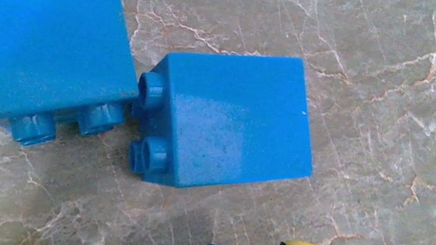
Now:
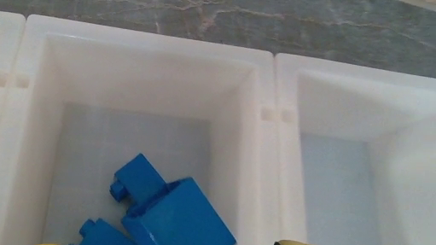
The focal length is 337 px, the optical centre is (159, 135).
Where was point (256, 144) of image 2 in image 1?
out of view
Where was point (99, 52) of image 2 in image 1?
out of view
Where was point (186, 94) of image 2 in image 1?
out of view
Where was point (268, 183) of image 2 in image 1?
out of view
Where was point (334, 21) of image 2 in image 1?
out of view
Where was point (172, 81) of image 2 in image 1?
out of view
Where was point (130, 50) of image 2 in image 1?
out of view
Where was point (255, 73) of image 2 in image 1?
out of view
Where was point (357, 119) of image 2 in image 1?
out of view
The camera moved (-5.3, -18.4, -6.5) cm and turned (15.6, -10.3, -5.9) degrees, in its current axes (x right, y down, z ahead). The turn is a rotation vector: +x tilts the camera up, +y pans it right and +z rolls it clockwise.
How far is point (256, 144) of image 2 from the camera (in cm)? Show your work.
In image 1: out of view, so can't triangulate
Estimated depth ~ 15.2 cm
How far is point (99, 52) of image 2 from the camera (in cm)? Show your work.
In image 1: out of view, so can't triangulate
Estimated depth ~ 16.1 cm
